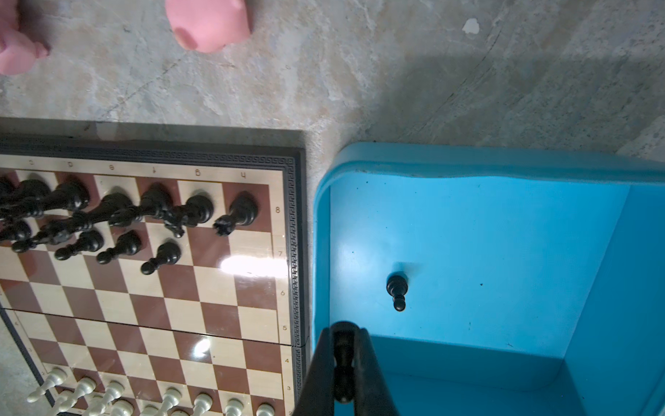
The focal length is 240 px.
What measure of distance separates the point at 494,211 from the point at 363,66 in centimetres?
11.8

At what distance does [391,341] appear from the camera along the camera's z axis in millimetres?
203

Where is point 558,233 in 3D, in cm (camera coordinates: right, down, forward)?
(14.7, 1.5, 15.3)

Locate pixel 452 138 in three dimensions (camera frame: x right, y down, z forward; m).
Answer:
(0.074, -0.040, 0.147)

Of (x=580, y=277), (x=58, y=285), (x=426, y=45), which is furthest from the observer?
(x=58, y=285)

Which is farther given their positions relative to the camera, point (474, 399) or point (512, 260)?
point (474, 399)

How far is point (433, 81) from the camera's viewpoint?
0.454 ft

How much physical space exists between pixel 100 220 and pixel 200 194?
0.06m

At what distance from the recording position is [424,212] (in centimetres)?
16.2

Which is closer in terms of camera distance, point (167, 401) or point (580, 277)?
point (580, 277)

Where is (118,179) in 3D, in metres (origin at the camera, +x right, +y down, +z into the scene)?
(-0.145, -0.018, 0.174)

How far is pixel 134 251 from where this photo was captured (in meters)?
0.18

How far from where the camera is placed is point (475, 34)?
128mm

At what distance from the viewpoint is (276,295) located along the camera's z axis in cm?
18.6

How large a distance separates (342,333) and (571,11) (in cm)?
18.4

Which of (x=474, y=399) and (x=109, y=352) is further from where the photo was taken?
(x=109, y=352)

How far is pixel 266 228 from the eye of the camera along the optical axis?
0.17m

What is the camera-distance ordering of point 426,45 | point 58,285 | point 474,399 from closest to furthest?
1. point 426,45
2. point 474,399
3. point 58,285

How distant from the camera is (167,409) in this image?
23.6 cm

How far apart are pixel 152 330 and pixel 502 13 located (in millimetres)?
325

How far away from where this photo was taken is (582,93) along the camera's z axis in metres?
0.13

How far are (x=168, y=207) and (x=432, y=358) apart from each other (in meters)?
0.23

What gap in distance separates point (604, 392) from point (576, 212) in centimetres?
10.9
